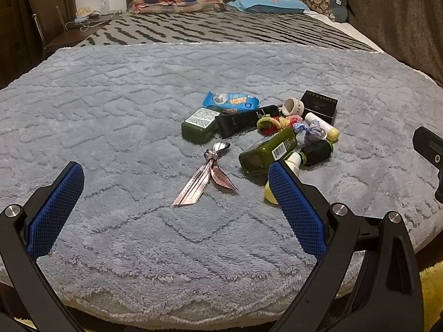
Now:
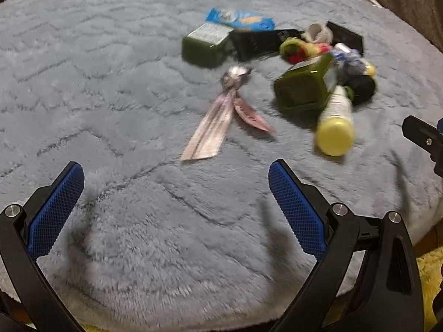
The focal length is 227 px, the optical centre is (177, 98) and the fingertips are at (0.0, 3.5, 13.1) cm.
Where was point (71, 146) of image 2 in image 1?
[107, 194]
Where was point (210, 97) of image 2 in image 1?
[196, 166]
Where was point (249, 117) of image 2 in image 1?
[220, 179]
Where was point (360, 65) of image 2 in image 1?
[319, 133]
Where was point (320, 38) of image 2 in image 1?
[293, 110]
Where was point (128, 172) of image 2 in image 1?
[141, 210]
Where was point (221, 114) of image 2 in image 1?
[201, 178]
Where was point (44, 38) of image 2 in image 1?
[79, 113]
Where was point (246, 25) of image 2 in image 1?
[234, 105]
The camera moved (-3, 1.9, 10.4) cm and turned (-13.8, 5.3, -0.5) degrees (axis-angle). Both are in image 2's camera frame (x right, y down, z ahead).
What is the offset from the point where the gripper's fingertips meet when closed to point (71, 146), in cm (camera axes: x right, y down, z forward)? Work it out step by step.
Same point in image 1: (107, 194)
Lens distortion: significant, but it mostly cancels in the depth
Without the rotation = (107, 194) rotated by (13.8, -5.3, 0.5) degrees = (88, 136)
Shift in x = 88 - 71 = 17 px
Pixels from centre = 88 - 177 = -89 px
Depth = (focal length × move right - pixels from centre × move ahead) / shift = (227 × (-3) - (-89) × 10.4) / 17 = (-681 - (-925.6)) / 17 = 244.6 / 17 = 14.4 cm
Right of the camera ≈ -7.4 cm
Down from the camera ≈ 3.3 cm
Offset = (right, down, depth) - fingertips = (-7.4, 3.3, 14.4) - (0.0, 3.5, 13.1) = (-7.4, -0.2, 1.3) cm
Between the fingers? no
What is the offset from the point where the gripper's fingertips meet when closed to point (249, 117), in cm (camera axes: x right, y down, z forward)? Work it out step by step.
Same point in image 1: (220, 179)
Lens distortion: small
Without the rotation = (220, 179) rotated by (13.8, -5.3, 0.5) degrees = (196, 121)
Shift in x = 196 - 249 = -53 px
Pixels from centre = 196 - 177 = 19 px
Depth = (focal length × move right - pixels from centre × move ahead) / shift = (227 × (-3) - 19 × 10.4) / (-53) = (-681 - 197.6) / (-53) = -878.6 / (-53) = 16.6 cm
Right of the camera = (x - centre x) × depth / focal length = (249 - 177) × 16.6 / 227 = 5.3 cm
Down from the camera = (y - centre y) × depth / focal length = (117 - 98) × 16.6 / 227 = 1.4 cm
Offset = (right, down, depth) - fingertips = (5.3, 1.4, 16.6) - (0.0, 3.5, 13.1) = (5.3, -2.1, 3.5) cm
Between the fingers? no
